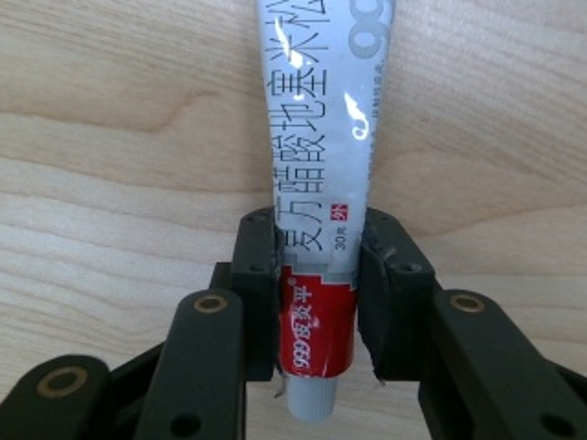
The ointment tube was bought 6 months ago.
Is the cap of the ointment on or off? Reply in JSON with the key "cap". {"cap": "on"}
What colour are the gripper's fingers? Black
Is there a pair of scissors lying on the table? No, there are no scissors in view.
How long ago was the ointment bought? 6 months ago
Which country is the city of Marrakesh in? Morocco
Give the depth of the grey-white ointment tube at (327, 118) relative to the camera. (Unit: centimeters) Seen from the camera, the grey-white ointment tube at (327, 118) lies at a depth of 7.2 centimeters.
